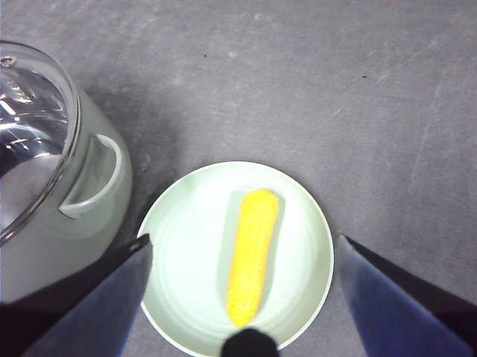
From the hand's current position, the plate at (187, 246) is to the left.
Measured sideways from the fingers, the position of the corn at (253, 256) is 9 millimetres right.
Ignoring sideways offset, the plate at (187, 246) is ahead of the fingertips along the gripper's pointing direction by 196 millimetres.
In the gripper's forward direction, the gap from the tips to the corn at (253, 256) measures 153 millimetres.
